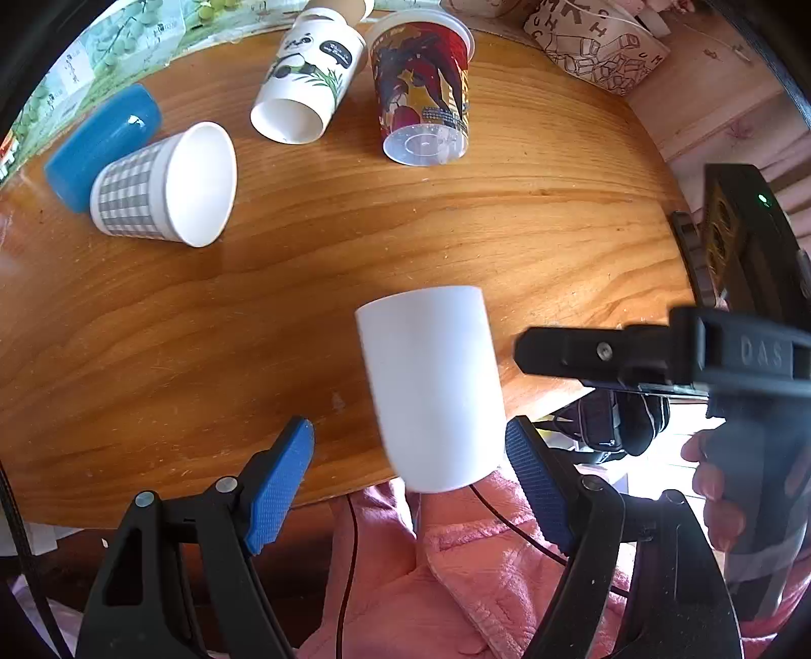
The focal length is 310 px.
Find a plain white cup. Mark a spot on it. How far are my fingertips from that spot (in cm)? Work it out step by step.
Where the fingertips would meet: at (405, 421), depth ≈ 13.1 cm
Plain white cup: at (432, 369), depth ≈ 12.9 cm
Ahead = object depth − fingertip depth = 12.9 − 13.1 = -0.2 cm
Right of the fingertips ≈ 1.1 cm
Down from the fingertips ≈ -2.3 cm
Straight-line distance = √(ahead² + right² + down²) = √((-0.2)² + 1.1² + (-2.3)²) = 2.6 cm
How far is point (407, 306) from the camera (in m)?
0.127
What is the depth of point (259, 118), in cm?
15.2
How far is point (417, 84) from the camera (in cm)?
14.8
